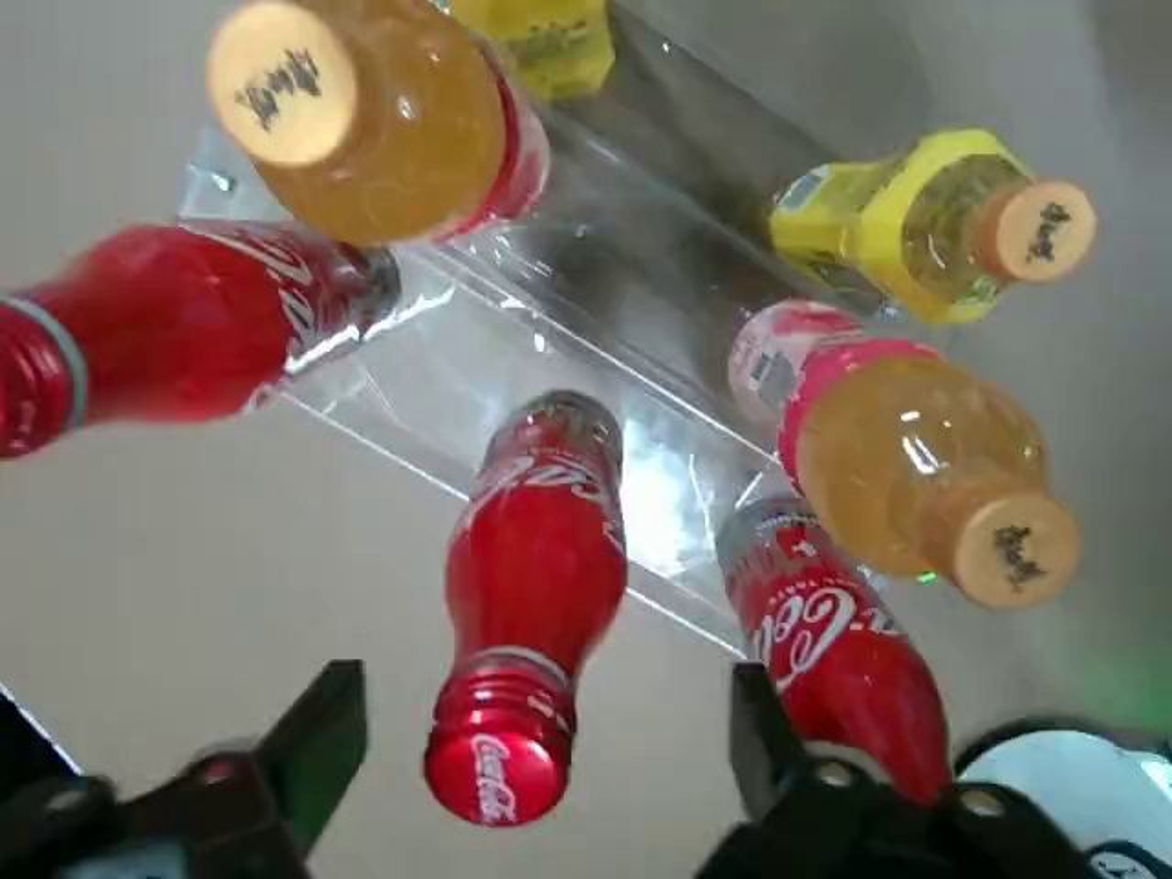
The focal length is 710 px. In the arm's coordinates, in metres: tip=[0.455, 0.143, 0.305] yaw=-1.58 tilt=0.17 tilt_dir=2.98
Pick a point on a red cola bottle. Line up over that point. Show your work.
Red cola bottle: pixel (539, 550)
Where the gripper would land: (551, 680)
Error right in the image ≈ -0.005 m
Error up in the image ≈ 0.019 m
Image right, in the arm's axes = (cos(yaw), sin(yaw)) = (cos(-1.58), sin(-1.58)) = (-0.009, -1.000)
Image up, in the arm's axes = (-sin(yaw), cos(yaw)) = (1.000, -0.009)
Move = error right × image right + error up × image up = -0.005 × (-0.009, -1.000) + 0.019 × (1.000, -0.009) = (0.019, 0.005) m
New position = tip + move = (0.455, 0.143) + (0.019, 0.005) = (0.474, 0.148) m
Length of the move = √(0.019² + 0.005²) = 0.01965 m
Lined up before moving (within 0.02 m)? 0.01965 < 0.02, so yes
